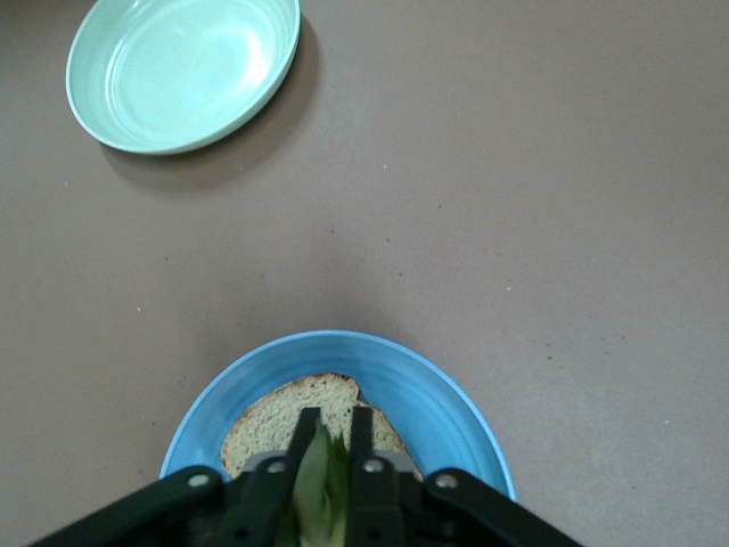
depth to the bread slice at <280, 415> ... 9.7 inches
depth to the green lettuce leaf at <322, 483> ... 5.0 inches
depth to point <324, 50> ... 13.7 inches
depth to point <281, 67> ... 12.6 inches
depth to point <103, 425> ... 11.5 inches
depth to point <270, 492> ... 4.1 inches
